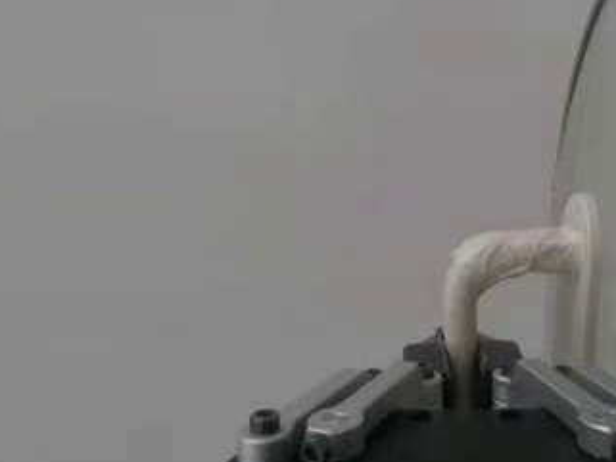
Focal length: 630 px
- what depth is the spot at pixel (108, 48) at
[centimeters]
- Maybe 54.8 cm.
- what depth is the spot at pixel (94, 25) at
[centimeters]
- Maybe 54.8 cm.
- what depth is the spot at pixel (369, 317) at
[centimeters]
- Maybe 54.4 cm.
